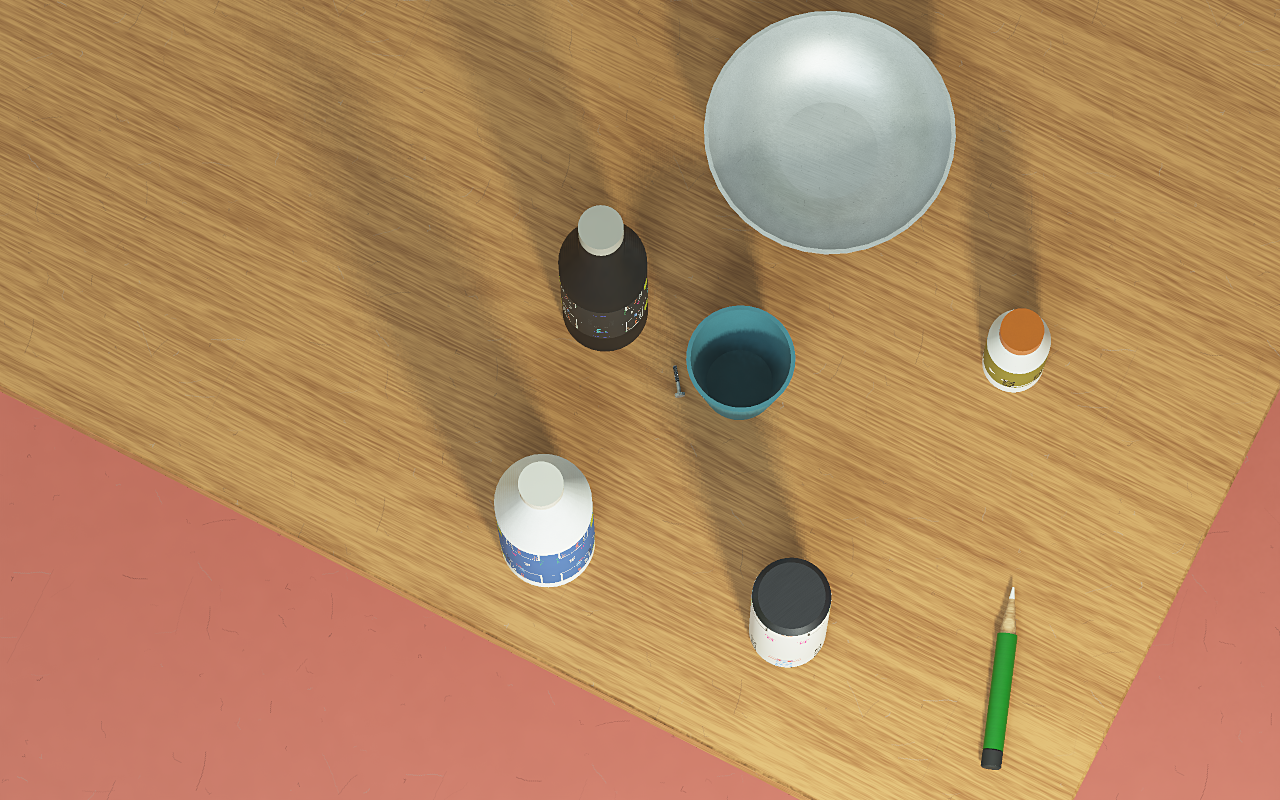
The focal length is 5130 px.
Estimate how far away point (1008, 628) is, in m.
3.52
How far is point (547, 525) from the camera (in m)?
3.39
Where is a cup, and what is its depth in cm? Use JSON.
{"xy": [740, 361], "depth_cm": 357.4}
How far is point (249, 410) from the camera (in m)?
3.57
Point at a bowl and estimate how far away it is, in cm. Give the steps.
Pixel: (829, 132)
Edges: (742, 45), (916, 219)
Apparent span = √((916 - 742)² + (219 - 45)²) = 246 px
Actual span ≈ 17.2 cm
Distance = focal length × actual span / apparent span = 5130 × 17.2 / 246 = 358.7 cm
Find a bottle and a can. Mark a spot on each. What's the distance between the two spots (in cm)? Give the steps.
Bottle: pixel (545, 520), depth ≈ 338.7 cm
Can: pixel (789, 612), depth ≈ 340.3 cm
Difference across the image ≈ 17.3 cm
Depth difference = 340.3 - 338.7 = 1.6 cm
Straight-line distance = √(difference across the image² + depth difference²) = √(17.3² + 1.6²) = 17.4 cm
